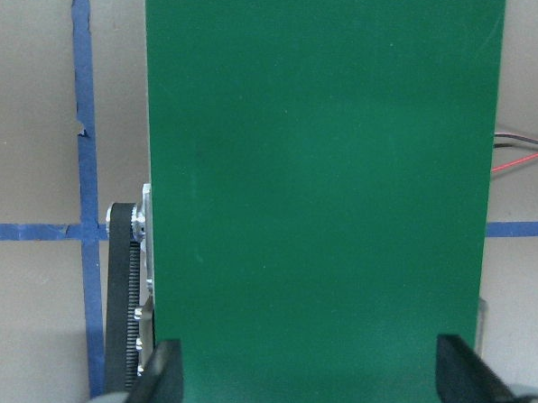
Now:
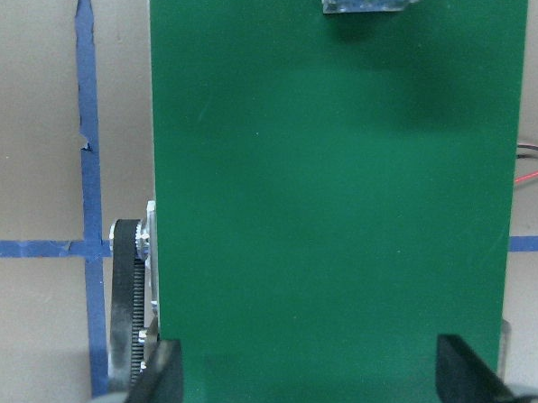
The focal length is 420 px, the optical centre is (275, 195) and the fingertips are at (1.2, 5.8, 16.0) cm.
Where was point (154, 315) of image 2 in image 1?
[150, 294]
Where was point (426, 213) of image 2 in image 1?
[411, 199]
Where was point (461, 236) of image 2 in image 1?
[444, 224]
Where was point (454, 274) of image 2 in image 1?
[436, 259]
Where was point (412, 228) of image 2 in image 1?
[399, 215]
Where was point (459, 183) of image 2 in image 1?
[441, 170]
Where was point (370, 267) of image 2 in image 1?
[360, 253]
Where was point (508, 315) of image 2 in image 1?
[486, 294]
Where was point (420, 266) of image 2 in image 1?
[406, 252]
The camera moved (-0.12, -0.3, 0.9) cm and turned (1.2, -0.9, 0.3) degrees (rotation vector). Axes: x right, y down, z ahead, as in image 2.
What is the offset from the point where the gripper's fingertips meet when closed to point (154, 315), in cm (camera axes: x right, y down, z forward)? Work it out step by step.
Match in image 1: (150, 294)
Lens distortion: small
Corrected for the turn = (150, 294) rotated by (-1.2, 0.9, -0.3) degrees = (157, 303)
Shift in y = 303 − 315 = -12 px
Pixels from centre = 303 − 195 = 108 px
Depth = (focal length × move down − pixels from centre × move ahead) ÷ shift = (420 × (-0.3) − 108 × 0.9) ÷ (-12) = (-126 − 97.2) ÷ (-12) = -223.2 ÷ (-12) = 18.6 cm
Right of the camera = (x − centre x) × depth ÷ focal length = (154 − 275) × 18.6 ÷ 420 = -5.4 cm
Down from the camera = (y − centre y) × depth ÷ focal length = (315 − 195) × 18.6 ÷ 420 = 5.3 cm
Offset = (right, down, depth) − fingertips = (-5.4, 5.3, 18.6) − (1.2, 5.8, 16.0) = (-6.6, -0.5, 2.6) cm
Between the fingers? no
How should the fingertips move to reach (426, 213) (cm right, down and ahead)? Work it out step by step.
Match in image 1: (411, 199)
Lens distortion: small, but the shift is too small to rely on once the turn is undone
Depth by eye ≈ 17.7 cm
Right of the camera = (x − centre x) × depth ÷ focal length = (426 − 275) × 17.7 ÷ 420 = 6.4 cm
Down from the camera = (y − centre y) × depth ÷ focal length = (213 − 195) × 17.7 ÷ 420 = 0.8 cm
Offset = (right, down, depth) − fingertips = (6.4, 0.8, 17.7) − (1.2, 5.8, 16.0) = (5.2, -5.0, 1.7) cm
Between the fingers? no
